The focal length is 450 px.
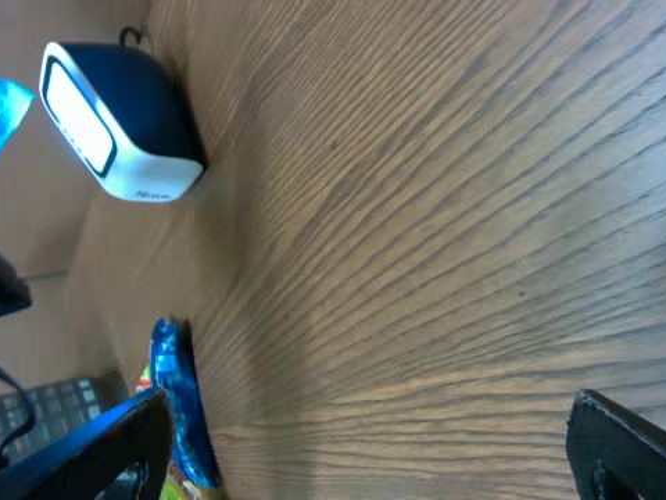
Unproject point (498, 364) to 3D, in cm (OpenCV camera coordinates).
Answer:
(7.7, 5.3, 20.2)

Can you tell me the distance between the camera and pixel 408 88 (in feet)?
0.697

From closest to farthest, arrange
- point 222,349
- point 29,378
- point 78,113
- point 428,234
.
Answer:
point 428,234, point 78,113, point 222,349, point 29,378

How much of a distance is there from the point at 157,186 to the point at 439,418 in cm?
30.0

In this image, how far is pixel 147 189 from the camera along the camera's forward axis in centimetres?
40.1

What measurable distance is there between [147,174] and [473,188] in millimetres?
280

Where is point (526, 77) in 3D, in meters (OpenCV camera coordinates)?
(0.075, -0.067, 0.168)

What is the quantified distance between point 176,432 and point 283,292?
0.863 feet

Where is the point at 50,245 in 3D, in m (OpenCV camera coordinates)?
(-0.516, -0.009, 0.863)

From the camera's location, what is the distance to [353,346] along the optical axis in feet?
0.927

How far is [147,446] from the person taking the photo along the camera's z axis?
89 millimetres

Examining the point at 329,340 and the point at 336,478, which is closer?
the point at 329,340

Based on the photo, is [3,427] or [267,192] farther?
[3,427]

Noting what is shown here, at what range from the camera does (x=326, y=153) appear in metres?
0.267

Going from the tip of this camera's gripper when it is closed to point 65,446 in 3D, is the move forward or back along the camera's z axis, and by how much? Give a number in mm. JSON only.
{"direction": "back", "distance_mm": 24}

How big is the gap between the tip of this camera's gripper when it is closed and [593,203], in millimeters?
120

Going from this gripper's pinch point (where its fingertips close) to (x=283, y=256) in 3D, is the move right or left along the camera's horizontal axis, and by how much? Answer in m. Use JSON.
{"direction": "left", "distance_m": 0.042}

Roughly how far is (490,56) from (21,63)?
451 mm

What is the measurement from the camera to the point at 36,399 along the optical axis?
0.693m

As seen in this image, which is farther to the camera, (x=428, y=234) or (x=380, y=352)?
(x=380, y=352)

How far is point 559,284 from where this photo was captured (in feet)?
0.568

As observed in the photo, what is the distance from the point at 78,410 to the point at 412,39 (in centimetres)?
73.6

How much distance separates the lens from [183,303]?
0.489m

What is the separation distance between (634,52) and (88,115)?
365mm

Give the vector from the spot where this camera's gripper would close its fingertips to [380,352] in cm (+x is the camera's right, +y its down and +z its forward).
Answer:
(2.1, 2.5, 16.8)

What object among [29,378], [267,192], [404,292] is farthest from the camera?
[29,378]

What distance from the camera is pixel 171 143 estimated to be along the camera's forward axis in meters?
0.369
